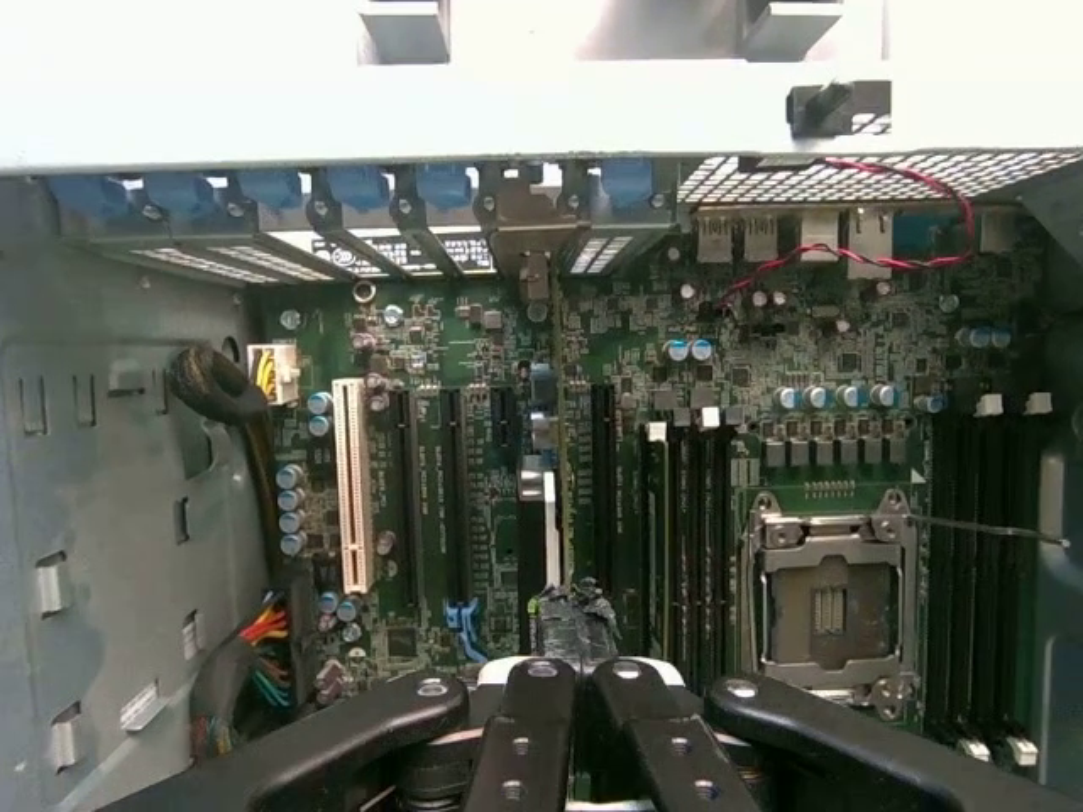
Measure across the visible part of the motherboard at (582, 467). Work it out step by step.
True span: about 29.3 cm
Endpoints: (276, 458), (975, 480)
Span in pixels = sqrt((975 - 276)^2 + (480 - 458)^2) = 699 px
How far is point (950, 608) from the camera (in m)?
0.28
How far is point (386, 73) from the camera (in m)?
0.12
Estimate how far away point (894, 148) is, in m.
0.12
